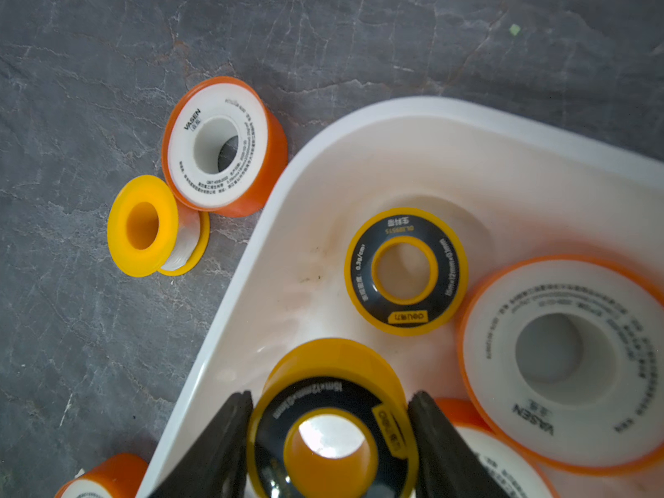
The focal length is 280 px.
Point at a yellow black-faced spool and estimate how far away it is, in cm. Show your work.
Pixel: (332, 377)
Edge pixels: (251, 418), (408, 418)
Apparent size = 408 - 251 = 157 px
True size ≈ 4.6 cm
Distance = focal length · true size / apparent size = 280 · 4.6 / 157 = 8.2 cm
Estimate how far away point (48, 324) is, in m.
0.222
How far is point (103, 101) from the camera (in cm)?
22.0
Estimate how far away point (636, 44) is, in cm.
12.3
